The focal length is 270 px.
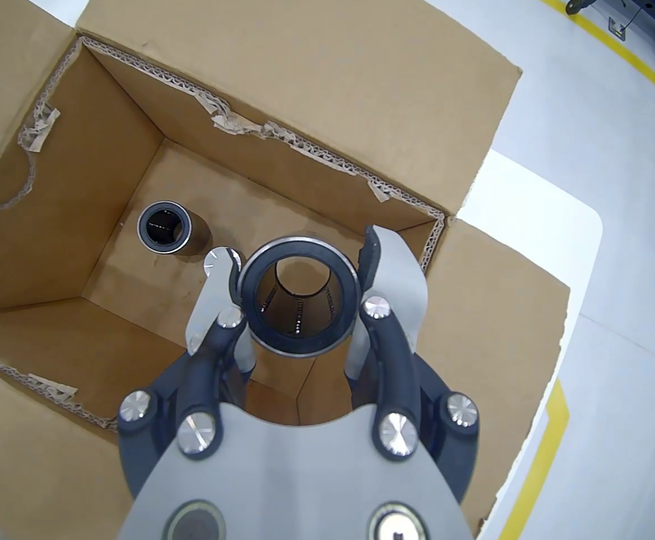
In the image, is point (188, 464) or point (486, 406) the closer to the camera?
point (188, 464)

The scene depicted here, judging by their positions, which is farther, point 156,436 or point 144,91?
point 144,91

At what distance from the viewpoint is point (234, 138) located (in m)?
0.211

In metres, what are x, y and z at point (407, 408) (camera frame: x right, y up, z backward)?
(0.019, -0.034, -0.067)

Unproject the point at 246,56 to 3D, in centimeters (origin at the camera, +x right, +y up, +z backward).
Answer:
(-5.4, 14.3, -16.0)

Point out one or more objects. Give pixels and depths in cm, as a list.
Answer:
- box (308, 37): 16.2 cm
- metal sleeve (302, 341): 11.1 cm

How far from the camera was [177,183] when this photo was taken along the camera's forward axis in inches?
11.93

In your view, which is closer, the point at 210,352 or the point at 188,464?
the point at 188,464

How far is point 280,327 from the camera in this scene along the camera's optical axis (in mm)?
116

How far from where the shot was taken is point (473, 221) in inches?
14.54

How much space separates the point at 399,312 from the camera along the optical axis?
90 millimetres

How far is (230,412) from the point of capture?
0.213 feet

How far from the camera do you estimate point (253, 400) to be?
287mm

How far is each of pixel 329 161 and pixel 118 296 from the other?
29.2 centimetres

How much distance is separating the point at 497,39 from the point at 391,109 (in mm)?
1474

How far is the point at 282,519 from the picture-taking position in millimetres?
49

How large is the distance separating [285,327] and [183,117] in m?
0.215

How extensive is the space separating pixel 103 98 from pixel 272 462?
291 millimetres
